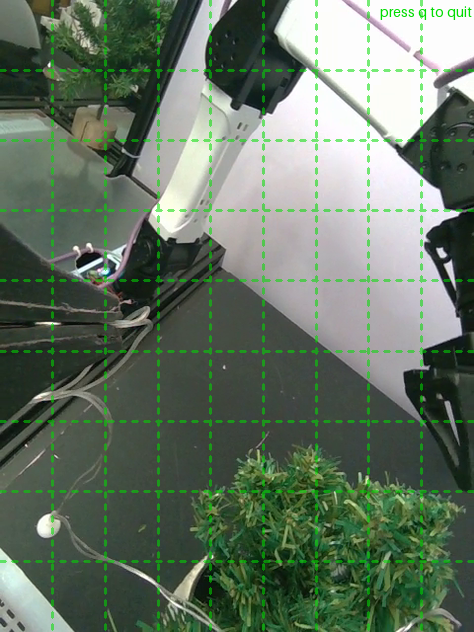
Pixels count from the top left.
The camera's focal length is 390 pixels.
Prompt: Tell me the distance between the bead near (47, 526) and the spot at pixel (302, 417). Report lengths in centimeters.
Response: 41.5

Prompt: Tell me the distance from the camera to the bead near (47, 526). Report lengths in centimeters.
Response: 35.6

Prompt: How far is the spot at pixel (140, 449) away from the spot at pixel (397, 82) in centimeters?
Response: 45.8

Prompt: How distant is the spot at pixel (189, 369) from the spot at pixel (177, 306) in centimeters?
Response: 13.2

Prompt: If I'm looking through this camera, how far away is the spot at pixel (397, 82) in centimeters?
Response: 30.9

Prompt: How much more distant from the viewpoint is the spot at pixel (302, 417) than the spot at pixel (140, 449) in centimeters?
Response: 18.7

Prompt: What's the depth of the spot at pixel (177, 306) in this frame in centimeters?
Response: 68.3

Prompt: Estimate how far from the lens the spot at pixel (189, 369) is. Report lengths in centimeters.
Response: 59.9

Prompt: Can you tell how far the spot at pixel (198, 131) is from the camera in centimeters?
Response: 45.0

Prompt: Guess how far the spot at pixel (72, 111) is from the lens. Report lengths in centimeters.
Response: 96.5

